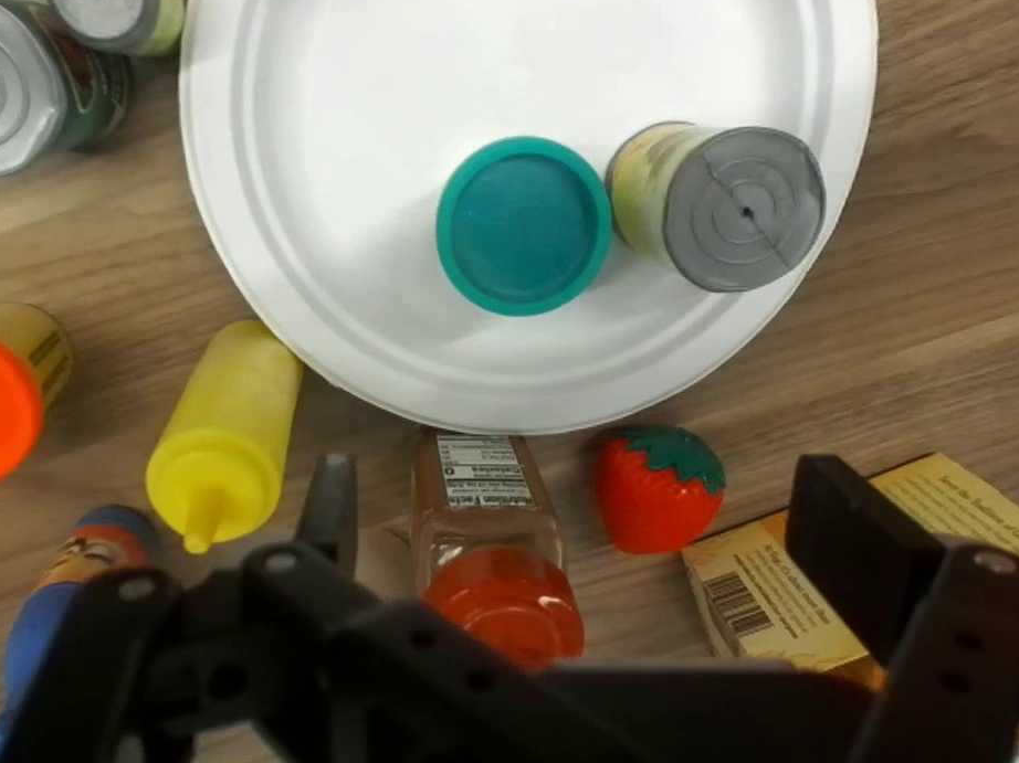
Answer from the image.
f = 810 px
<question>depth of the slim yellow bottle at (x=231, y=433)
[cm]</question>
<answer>roughly 21.1 cm</answer>
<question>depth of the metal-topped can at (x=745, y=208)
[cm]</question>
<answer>roughly 22.0 cm</answer>
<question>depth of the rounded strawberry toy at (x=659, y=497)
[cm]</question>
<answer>roughly 28.1 cm</answer>
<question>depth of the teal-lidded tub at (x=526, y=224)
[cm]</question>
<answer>roughly 23.1 cm</answer>
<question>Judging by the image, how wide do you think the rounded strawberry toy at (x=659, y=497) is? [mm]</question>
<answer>roughly 45 mm</answer>
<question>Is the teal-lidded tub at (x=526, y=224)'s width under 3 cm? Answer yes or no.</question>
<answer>no</answer>
